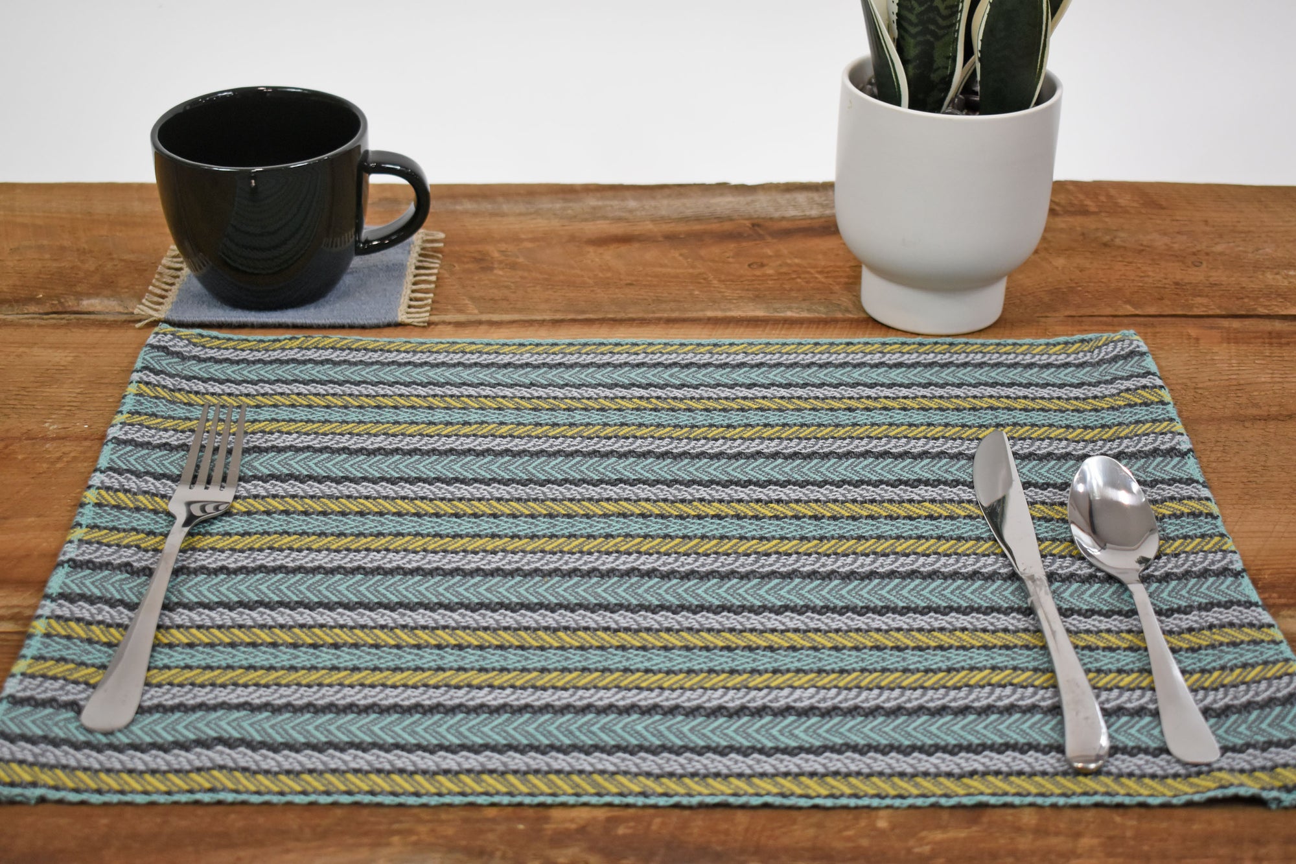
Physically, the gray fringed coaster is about 155 mm in length.
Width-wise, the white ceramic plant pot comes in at 104 mm.
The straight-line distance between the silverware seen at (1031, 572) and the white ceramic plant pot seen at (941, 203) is 200 mm.
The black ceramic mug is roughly 111 mm across.
